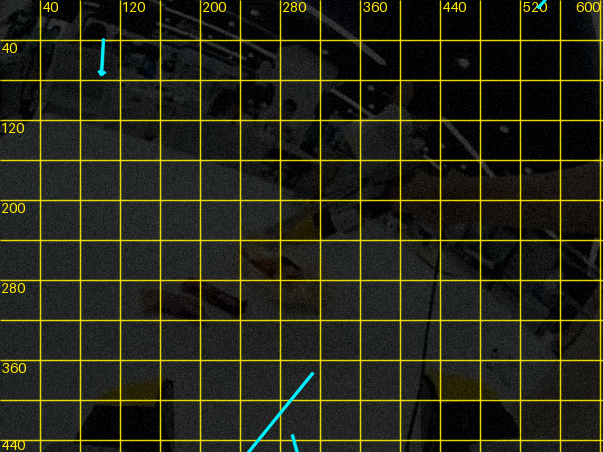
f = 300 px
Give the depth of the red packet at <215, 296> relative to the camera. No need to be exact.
Roughly 40 cm from the viewpoint.

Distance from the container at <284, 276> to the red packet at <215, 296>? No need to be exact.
It's about 16 cm.

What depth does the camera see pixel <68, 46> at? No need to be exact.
About 110 cm.

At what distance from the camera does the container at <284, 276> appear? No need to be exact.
Estimated at 53 cm.

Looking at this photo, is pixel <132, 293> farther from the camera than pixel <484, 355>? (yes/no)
No

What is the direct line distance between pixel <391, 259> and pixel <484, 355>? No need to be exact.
approx 50 cm

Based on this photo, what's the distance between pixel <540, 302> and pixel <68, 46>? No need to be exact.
Roughly 629 cm in a straight line.

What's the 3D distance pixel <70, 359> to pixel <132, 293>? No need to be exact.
Roughly 13 cm in a straight line.

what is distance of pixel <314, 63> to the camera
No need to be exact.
Somewhere near 521 cm.

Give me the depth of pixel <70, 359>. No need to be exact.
I'd estimate 20 cm.

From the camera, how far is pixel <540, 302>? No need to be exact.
Looks like 375 cm.

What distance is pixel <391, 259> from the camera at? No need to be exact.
Its depth is about 109 cm.

